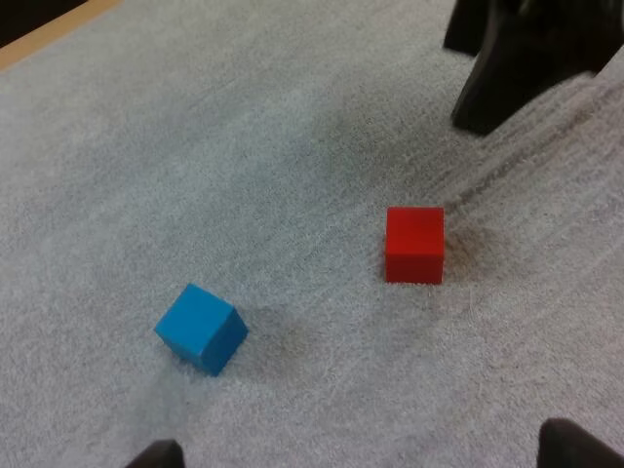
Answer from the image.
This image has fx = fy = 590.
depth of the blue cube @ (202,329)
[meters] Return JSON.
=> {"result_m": 0.288}
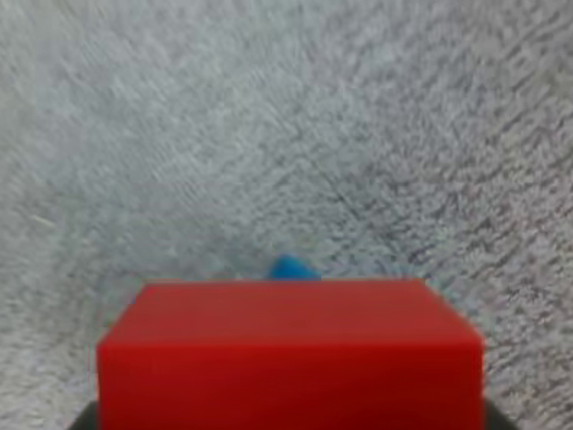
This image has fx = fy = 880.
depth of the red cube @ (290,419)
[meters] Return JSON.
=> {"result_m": 0.097}
